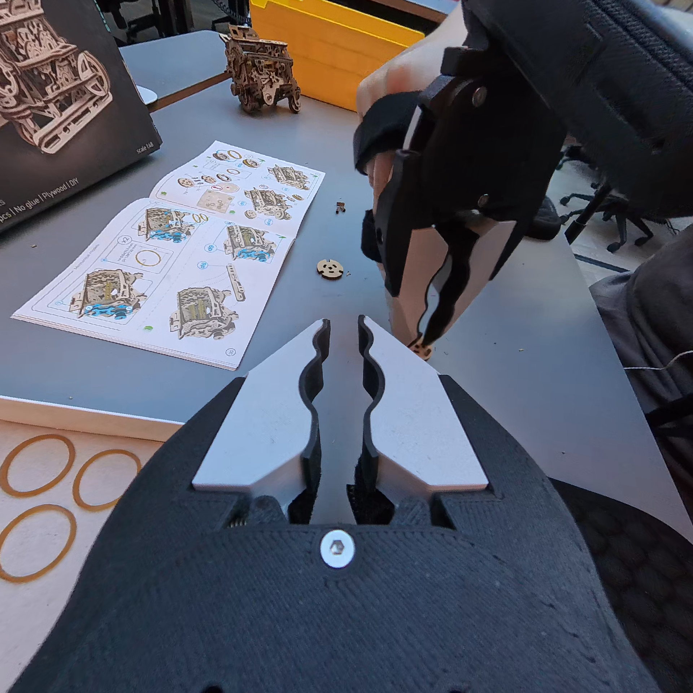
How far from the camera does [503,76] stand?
0.106 meters

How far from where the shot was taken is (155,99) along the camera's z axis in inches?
15.35

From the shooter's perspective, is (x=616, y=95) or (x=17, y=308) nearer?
(x=616, y=95)

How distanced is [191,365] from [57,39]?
26.9 centimetres

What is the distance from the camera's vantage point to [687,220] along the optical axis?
2.563 meters

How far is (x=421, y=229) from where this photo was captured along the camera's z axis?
0.477 feet

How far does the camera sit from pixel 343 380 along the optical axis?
20.4cm

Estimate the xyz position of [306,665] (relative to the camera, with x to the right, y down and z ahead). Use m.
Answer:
(-0.005, 0.043, 0.039)

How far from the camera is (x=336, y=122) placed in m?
0.486

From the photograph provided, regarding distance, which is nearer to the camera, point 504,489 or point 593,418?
point 504,489

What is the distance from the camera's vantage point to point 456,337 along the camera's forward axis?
252 mm

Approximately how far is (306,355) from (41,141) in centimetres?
28.8

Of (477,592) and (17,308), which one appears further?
(17,308)

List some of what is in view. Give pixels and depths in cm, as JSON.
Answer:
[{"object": "open instruction booklet", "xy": [180, 255], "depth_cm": 23.6}, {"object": "notched wooden disc", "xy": [329, 269], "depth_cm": 26.7}]

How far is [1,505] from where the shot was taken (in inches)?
5.13

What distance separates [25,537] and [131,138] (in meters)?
0.329

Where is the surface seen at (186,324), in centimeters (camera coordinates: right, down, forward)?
(-11.3, -1.6, 20.4)

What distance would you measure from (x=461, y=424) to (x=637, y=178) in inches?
2.88
